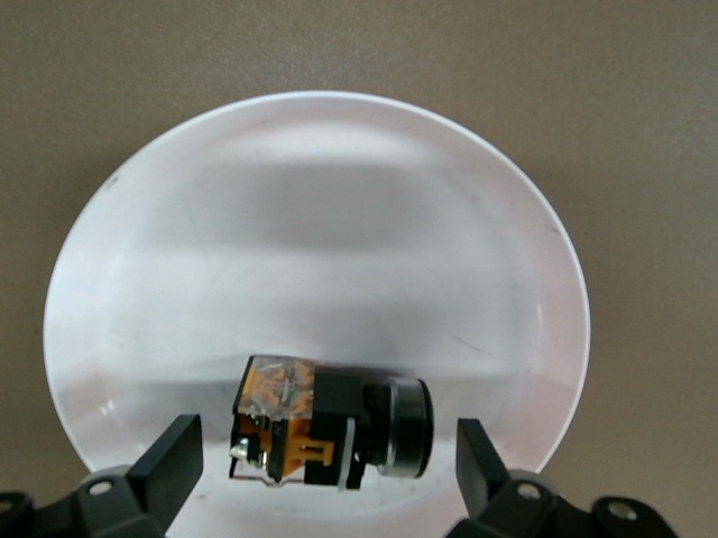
The component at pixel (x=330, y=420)'s position minus the fingertip position, in camera axes x right, y down, z forward, units of centimetres: what is it?
(0.1, -1.2, -2.6)
